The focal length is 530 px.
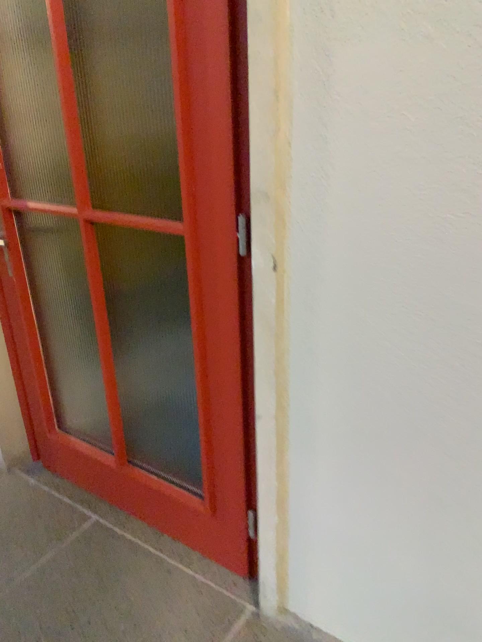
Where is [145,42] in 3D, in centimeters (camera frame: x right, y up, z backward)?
(-52, 148, -291)

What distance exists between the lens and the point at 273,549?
55.6 inches

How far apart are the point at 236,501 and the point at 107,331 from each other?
53.7 inches

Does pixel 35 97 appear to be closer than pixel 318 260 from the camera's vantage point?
No

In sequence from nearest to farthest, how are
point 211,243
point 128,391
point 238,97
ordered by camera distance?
point 238,97 → point 211,243 → point 128,391

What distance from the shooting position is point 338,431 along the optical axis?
1.18m

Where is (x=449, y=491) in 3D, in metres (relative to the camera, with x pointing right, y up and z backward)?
(0.42, -0.36, -1.07)

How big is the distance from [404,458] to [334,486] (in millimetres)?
212

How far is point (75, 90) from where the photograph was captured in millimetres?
1438

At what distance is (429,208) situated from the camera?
2.97 ft

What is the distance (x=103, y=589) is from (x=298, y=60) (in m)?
1.57

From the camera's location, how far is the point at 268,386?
1.21m

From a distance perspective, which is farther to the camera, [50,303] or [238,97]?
[50,303]

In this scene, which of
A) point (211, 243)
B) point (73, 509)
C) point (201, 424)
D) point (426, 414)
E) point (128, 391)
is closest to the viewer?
point (426, 414)

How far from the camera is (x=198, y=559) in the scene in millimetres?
1749

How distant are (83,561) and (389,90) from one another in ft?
5.43

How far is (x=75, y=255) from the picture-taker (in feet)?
6.78

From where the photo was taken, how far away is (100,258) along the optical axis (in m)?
2.96

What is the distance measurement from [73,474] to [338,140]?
171 cm

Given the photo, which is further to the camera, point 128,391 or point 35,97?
point 128,391

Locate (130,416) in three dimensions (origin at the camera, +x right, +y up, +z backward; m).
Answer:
(-0.49, -0.46, -2.40)

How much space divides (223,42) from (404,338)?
2.28 feet

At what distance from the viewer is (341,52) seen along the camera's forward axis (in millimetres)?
902
